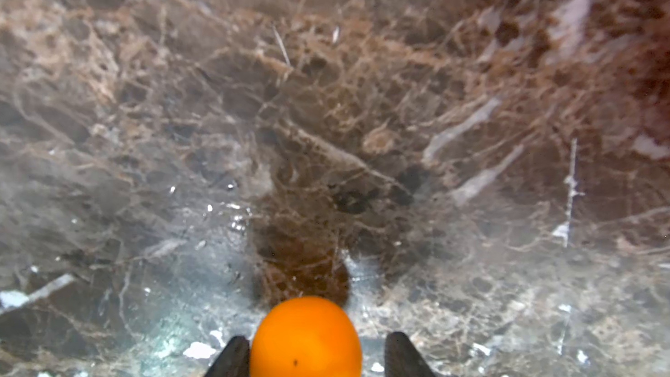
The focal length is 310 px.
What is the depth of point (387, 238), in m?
0.10
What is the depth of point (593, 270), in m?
0.10
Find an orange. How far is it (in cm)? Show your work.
Position in the image: (305, 353)
Opposite edges: (250, 362), (361, 362)
Span in the image = 361 − 250 = 111 px
True span ≈ 3.2 cm
Distance from the camera = focal length × true span / span in the image = 310 × 3.2 / 111 = 8.9 cm
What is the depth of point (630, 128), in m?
0.09
